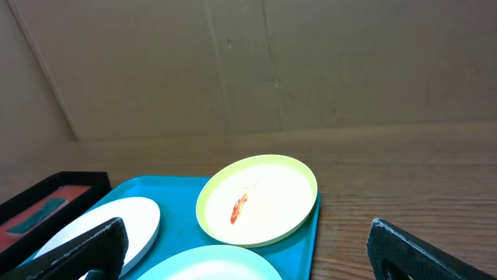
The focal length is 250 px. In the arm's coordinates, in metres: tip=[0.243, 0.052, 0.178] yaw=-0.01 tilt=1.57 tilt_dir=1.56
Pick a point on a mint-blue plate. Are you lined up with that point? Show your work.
Mint-blue plate: at (213, 264)
Going straight down, the gripper lands: below the image
Gap right in the image ≈ -0.077 m
Gap up in the image ≈ 0.139 m
Image right, in the arm's axes = (cos(yaw), sin(yaw)) = (cos(-0.01), sin(-0.01)) = (1.000, -0.010)
Image up, in the arm's axes = (-sin(yaw), cos(yaw)) = (0.010, 1.000)
Move = gap right * image right + gap up * image up = -0.077 * (1.000, -0.010) + 0.139 * (0.010, 1.000) = (-0.076, 0.140) m
Target = tip + move = (0.243, 0.052) + (-0.076, 0.140) = (0.167, 0.192) m
Distance to move = sqrt((-0.076)^2 + 0.140^2) = 0.159 m
Lined up (within 0.02 m)? 0.159 >= 0.02, so no
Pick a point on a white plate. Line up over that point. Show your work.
White plate: at (141, 222)
Going straight down, the gripper lands: below the image
Gap right in the image ≈ -0.214 m
Gap up in the image ≈ 0.243 m
Image right, in the arm's axes = (cos(yaw), sin(yaw)) = (cos(-0.01), sin(-0.01)) = (1.000, -0.010)
Image up, in the arm's axes = (-sin(yaw), cos(yaw)) = (0.010, 1.000)
Move = gap right * image right + gap up * image up = -0.214 * (1.000, -0.010) + 0.243 * (0.010, 1.000) = (-0.212, 0.245) m
Target = tip + move = (0.243, 0.052) + (-0.212, 0.245) = (0.031, 0.297) m
Distance to move = sqrt((-0.212)^2 + 0.245^2) = 0.324 m
Lined up to begin with (within 0.02 m)? 0.324 >= 0.02, so no
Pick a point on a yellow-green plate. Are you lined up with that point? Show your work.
Yellow-green plate: at (260, 197)
Going straight down, the gripper lands: below the image
Gap right in the image ≈ -0.016 m
Gap up in the image ≈ 0.251 m
Image right, in the arm's axes = (cos(yaw), sin(yaw)) = (cos(-0.01), sin(-0.01)) = (1.000, -0.010)
Image up, in the arm's axes = (-sin(yaw), cos(yaw)) = (0.010, 1.000)
Move = gap right * image right + gap up * image up = -0.016 * (1.000, -0.010) + 0.251 * (0.010, 1.000) = (-0.013, 0.251) m
Target = tip + move = (0.243, 0.052) + (-0.013, 0.251) = (0.230, 0.303) m
Distance to move = sqrt((-0.013)^2 + 0.251^2) = 0.251 m
Lined up (within 0.02 m)? 0.251 >= 0.02, so no
